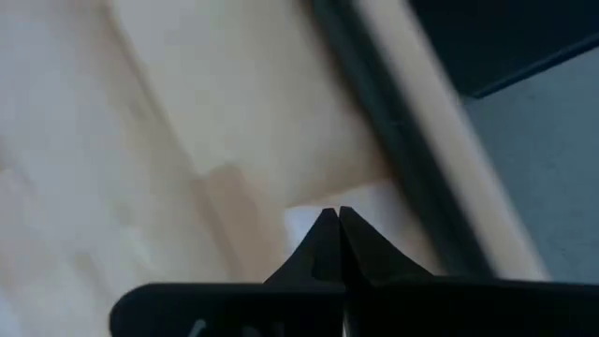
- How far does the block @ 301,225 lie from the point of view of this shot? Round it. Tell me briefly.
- 16 cm, roughly.
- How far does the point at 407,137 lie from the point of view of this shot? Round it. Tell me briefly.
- 15 cm, roughly.
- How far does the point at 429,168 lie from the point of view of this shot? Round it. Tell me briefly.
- 15 cm, roughly.
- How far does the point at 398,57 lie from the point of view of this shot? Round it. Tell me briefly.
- 15 cm, roughly.
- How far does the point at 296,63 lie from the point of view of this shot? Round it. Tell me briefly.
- 16 cm, roughly.
